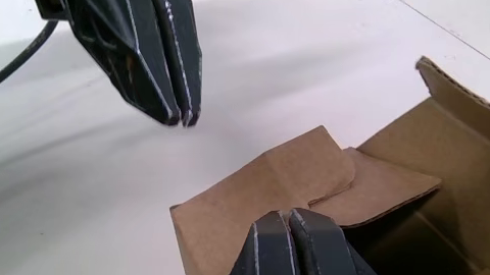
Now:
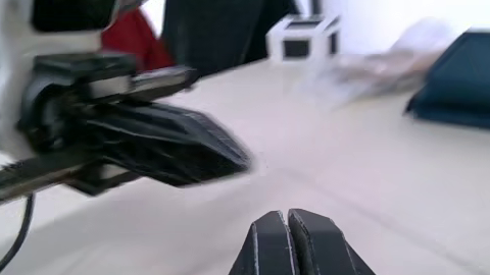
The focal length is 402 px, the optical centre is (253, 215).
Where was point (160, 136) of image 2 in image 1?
moved
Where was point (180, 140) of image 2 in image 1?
moved
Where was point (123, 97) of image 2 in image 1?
out of view
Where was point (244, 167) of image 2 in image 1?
moved
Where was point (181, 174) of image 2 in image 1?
moved
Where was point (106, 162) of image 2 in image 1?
moved
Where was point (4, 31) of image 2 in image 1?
out of view
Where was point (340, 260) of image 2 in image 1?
on the gripper
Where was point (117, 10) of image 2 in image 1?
out of view
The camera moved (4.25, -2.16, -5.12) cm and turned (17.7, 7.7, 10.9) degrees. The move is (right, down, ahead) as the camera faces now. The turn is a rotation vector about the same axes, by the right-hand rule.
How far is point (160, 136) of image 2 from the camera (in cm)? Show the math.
Same point in image 1: it moved, so can't triangulate
Depth ≈ 14.2 cm
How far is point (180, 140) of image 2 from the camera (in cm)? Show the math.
Same point in image 1: it moved, so can't triangulate
Depth ≈ 14.0 cm
